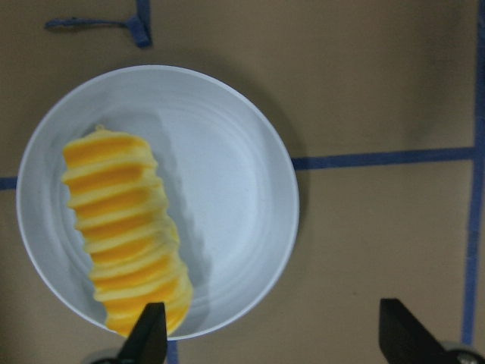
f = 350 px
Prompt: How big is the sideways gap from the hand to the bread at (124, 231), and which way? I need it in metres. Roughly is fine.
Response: 0.09 metres to the left

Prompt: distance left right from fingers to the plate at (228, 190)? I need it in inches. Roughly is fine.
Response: 1 inch to the left

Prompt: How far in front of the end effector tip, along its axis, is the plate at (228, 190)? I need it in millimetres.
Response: 117 millimetres

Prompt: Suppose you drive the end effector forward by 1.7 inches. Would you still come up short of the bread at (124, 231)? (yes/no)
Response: Yes

